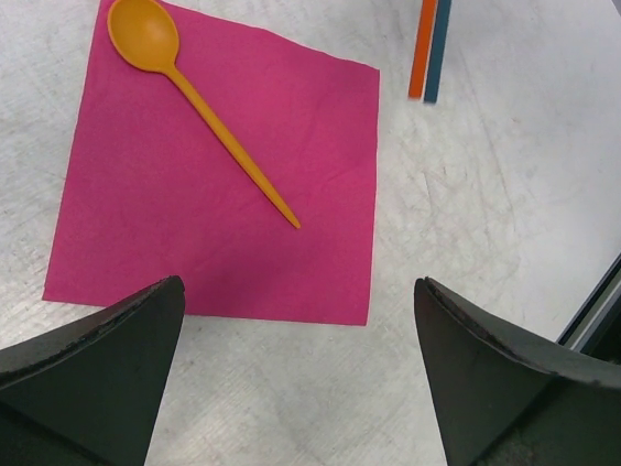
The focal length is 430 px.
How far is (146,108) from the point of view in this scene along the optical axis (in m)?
0.273

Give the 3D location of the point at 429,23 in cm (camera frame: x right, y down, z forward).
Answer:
(5.5, -9.6, 19.8)

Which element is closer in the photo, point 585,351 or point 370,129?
point 370,129

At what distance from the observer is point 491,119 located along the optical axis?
0.387 meters

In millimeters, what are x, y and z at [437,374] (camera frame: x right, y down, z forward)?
(37, 41, 123)

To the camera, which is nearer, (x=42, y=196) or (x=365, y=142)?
(x=42, y=196)

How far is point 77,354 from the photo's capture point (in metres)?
0.085

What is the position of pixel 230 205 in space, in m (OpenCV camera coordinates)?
(-0.052, -0.018, 0.283)

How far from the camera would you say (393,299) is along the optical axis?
1.050ft

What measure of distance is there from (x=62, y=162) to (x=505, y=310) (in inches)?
13.53

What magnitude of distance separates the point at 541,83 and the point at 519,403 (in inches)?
17.06

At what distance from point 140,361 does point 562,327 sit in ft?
1.258

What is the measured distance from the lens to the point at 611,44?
1.561ft

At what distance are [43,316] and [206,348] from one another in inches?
3.58

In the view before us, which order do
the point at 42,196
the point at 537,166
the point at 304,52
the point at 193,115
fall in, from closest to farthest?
the point at 42,196 < the point at 193,115 < the point at 304,52 < the point at 537,166

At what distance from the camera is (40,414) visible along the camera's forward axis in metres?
0.073

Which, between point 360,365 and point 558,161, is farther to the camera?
point 558,161

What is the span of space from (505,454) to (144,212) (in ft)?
0.770

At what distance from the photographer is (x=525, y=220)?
384 mm

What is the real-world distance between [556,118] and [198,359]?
397 mm

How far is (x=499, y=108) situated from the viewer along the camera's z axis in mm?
393

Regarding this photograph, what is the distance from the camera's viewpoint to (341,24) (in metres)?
0.341

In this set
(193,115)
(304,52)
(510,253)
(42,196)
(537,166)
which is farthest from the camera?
(537,166)
